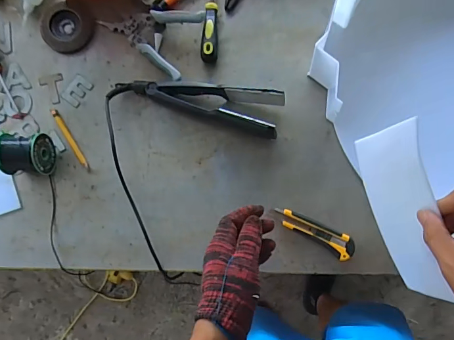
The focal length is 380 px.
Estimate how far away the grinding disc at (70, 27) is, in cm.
70.4
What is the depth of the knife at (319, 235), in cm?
66.1
